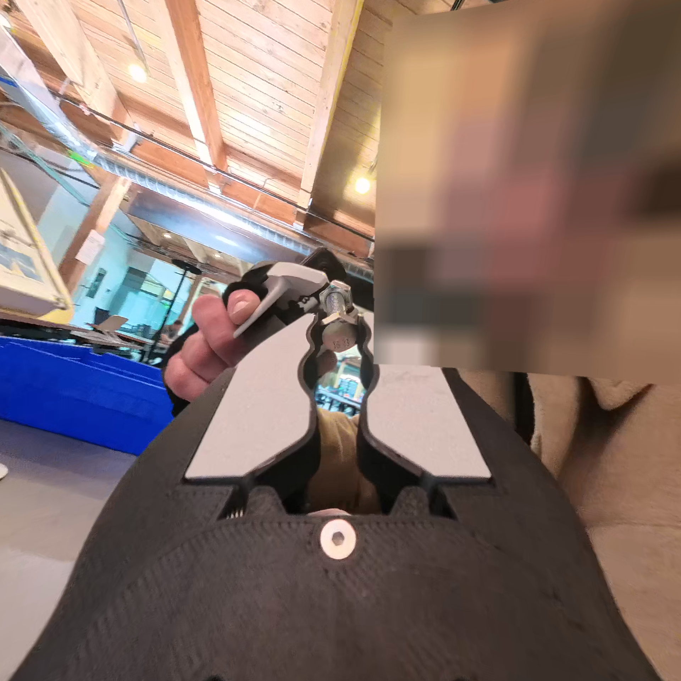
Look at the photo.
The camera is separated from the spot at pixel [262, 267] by 20.7 cm.
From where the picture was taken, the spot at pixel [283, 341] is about 10.5 cm away.
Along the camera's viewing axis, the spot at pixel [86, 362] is 57.2 cm out.
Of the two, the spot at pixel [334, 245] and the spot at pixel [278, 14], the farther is the spot at pixel [334, 245].
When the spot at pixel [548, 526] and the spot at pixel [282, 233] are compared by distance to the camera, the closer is the spot at pixel [548, 526].
